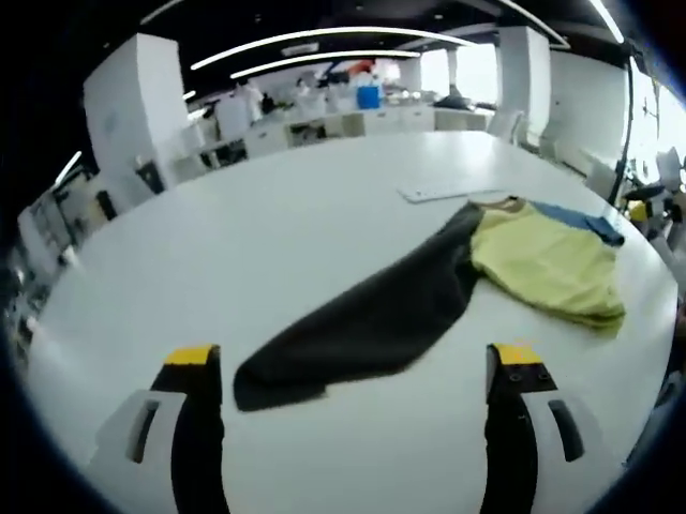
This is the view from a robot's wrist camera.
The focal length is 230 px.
how far the thin white strip seen at (440, 194) from the surface at (240, 199)
(in meters)
=> 0.459 meters
Seen from the camera, which is farther off, the dark sleeve seen at (364, 321) or the garment seen at (536, 257)?
=> the garment
How much distance lies between the surface at (434, 295) and the dark sleeve seen at (364, 321), point to point? (in meters)
=> 0.080 meters
Which one is more in the foreground, the surface at (434, 295) or the big white table seen at (268, 225)?
=> the surface at (434, 295)
camera to the surface at (381, 62) longer than camera to the surface at (241, 218)? Answer yes or no.
=> yes
Please tell me the depth of the thin white strip seen at (440, 194) as seen from the camera. (in meters)
=> 0.419 meters
Kindly provide the distance between the big white table seen at (268, 225) and the surface at (381, 62). (in meters)
=> 6.324 meters
